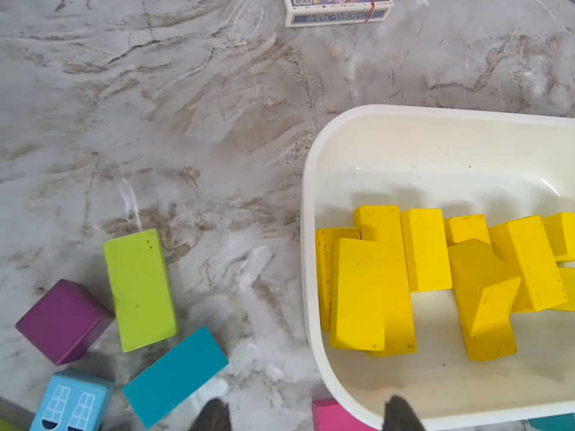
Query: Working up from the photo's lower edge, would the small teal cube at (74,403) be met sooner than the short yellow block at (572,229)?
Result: yes
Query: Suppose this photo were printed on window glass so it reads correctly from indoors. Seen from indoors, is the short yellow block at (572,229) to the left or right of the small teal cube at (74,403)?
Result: right
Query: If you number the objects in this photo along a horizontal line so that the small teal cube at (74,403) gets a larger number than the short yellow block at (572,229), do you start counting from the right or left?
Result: right
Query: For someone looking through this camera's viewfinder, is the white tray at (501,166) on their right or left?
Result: right
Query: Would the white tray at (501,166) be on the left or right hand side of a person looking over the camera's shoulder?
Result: right
